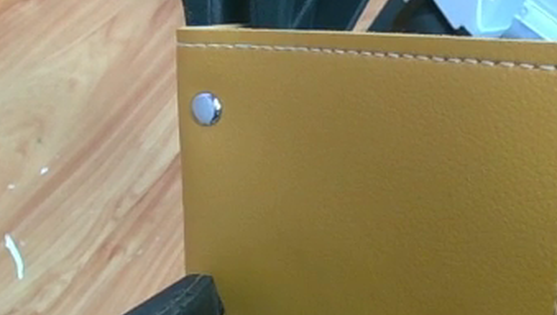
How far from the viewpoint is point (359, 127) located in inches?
4.59

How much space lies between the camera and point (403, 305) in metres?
0.117

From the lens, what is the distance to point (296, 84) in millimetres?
124

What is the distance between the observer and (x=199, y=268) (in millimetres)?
153

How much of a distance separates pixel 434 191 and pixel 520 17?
2.730 ft

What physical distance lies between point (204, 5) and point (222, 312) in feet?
0.225

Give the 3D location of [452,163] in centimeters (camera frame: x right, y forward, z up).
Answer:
(2.7, 10.6, -0.1)

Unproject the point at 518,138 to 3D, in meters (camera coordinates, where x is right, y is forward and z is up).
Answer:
(0.034, 0.098, 0.003)

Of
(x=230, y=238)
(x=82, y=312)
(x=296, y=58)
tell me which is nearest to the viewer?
(x=296, y=58)

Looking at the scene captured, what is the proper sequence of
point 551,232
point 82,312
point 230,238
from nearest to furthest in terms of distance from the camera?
point 551,232 < point 230,238 < point 82,312

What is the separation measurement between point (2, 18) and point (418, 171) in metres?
0.564

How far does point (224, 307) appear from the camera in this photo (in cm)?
14.9

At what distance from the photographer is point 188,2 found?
0.547ft

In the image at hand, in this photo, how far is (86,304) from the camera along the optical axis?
0.508 meters

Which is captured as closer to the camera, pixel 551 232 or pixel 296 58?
pixel 551 232

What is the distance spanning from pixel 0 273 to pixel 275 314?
40.9 centimetres

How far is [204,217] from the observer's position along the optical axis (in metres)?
0.149

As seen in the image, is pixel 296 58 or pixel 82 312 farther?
pixel 82 312

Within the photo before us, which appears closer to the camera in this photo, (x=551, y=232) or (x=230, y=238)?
(x=551, y=232)

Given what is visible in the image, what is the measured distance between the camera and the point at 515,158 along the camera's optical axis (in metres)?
0.099

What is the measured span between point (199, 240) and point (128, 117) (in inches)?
18.21

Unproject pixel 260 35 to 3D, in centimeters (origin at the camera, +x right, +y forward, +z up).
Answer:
(-0.3, 12.8, 2.1)

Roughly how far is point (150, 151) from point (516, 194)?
1.666 feet
